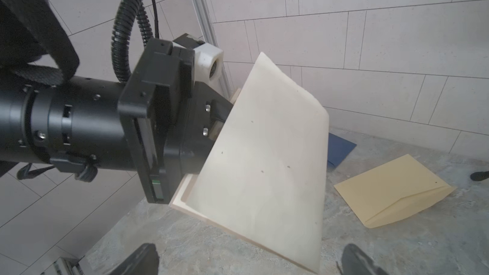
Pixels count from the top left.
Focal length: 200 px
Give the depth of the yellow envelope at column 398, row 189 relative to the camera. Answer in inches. 19.0 in.
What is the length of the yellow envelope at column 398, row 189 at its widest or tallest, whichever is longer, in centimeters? 22.1 cm end to end.
